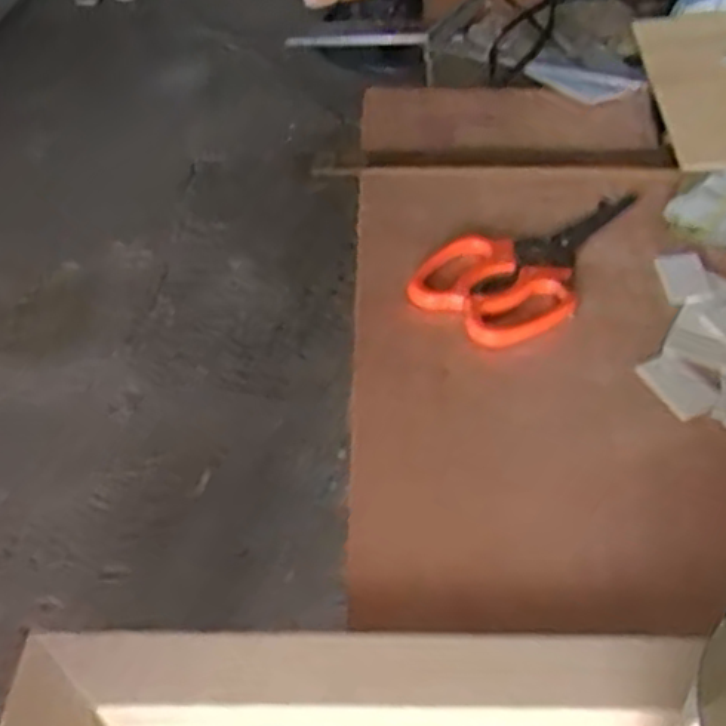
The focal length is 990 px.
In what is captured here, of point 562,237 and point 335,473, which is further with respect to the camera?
point 335,473

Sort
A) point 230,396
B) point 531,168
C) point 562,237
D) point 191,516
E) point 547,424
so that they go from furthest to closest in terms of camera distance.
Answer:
point 230,396 → point 191,516 → point 531,168 → point 562,237 → point 547,424

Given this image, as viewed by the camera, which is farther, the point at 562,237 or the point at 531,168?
the point at 531,168

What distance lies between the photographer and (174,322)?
5.804ft

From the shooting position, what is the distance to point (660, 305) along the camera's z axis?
22.13 inches

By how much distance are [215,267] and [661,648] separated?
1537mm

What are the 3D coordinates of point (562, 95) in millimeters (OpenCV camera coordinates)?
(152, -204, 744)

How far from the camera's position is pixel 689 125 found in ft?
2.173

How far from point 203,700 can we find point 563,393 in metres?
0.242

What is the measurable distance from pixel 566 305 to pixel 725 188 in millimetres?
173

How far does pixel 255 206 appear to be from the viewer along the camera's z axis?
6.286 ft

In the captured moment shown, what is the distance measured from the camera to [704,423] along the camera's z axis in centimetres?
49.7

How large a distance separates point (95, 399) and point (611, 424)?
1.257 m

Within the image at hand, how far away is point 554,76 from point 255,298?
1.091 meters

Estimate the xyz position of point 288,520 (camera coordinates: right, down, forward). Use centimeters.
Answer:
(-10.6, 22.5, 142.2)

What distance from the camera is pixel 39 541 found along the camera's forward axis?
54.74 inches

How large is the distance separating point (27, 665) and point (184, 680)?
63 mm

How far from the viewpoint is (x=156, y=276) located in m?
1.799

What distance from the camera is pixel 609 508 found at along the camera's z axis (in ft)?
1.513

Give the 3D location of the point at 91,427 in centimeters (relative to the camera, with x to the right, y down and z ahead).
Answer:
(-42.4, 10.1, 157.2)

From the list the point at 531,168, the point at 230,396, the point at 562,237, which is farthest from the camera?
the point at 230,396

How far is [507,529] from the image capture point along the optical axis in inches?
17.99

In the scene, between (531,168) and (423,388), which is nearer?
(423,388)
